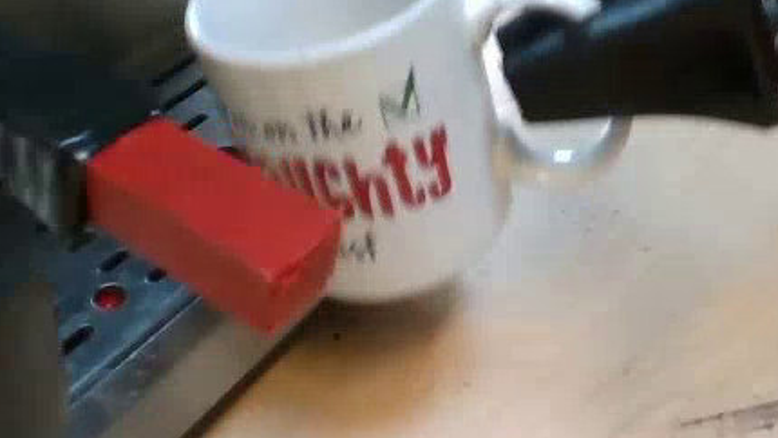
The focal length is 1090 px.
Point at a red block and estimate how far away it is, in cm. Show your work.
Position in the image: (237, 236)
Edge pixels: (92, 158), (325, 286)
Size in the image = sqrt((325 - 92)^2 + (286 - 158)^2) = 266 px
Actual size: about 4.9 cm
Distance = focal length * actual size / size in the image = 1090 * 4.9 / 266 = 20.1 cm
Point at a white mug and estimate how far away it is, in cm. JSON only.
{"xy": [335, 96], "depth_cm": 29.0}
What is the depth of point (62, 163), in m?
0.202
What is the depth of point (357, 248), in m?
0.330
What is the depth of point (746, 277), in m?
0.465
